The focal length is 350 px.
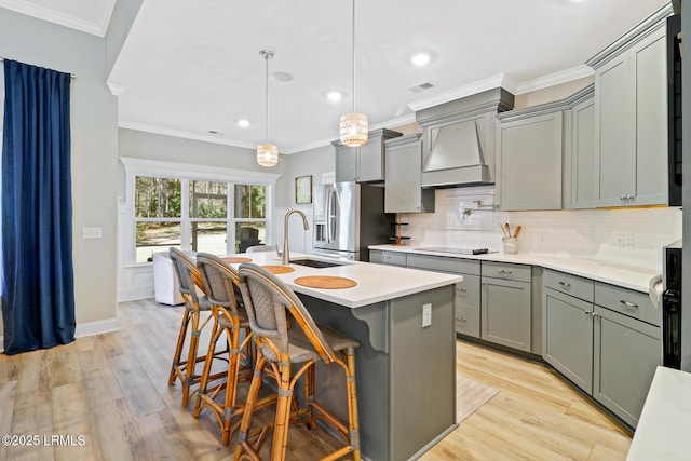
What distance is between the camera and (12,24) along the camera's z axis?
3.12 meters

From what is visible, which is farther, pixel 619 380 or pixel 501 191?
pixel 501 191

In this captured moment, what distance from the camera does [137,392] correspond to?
2432mm

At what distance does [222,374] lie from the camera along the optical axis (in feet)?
7.84

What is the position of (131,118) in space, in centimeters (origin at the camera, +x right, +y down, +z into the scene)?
(-304, -159, 492)

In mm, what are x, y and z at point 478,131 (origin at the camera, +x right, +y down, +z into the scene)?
(1401, -1044, 3641)

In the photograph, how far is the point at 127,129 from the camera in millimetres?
5137

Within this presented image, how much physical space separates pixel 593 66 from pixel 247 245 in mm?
5697

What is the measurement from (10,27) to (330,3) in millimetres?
3039

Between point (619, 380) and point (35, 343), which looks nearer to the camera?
point (619, 380)

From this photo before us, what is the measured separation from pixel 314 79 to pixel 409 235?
2.38m

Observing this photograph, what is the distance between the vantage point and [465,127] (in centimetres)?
373

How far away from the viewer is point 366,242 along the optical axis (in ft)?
14.9

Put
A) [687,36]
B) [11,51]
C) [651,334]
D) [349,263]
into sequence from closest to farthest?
[687,36]
[651,334]
[349,263]
[11,51]

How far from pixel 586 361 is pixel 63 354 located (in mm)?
4226

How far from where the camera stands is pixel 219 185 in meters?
6.18

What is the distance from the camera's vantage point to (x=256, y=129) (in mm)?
5395

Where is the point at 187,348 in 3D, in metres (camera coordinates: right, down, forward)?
(-1.52, 1.13, 3.32)

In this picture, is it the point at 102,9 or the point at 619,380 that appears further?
the point at 102,9

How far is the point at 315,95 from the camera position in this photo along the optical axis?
3.96 metres

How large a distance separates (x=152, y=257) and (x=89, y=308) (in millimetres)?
1889

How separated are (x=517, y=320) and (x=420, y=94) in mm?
2540

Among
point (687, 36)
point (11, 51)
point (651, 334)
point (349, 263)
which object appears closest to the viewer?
point (687, 36)
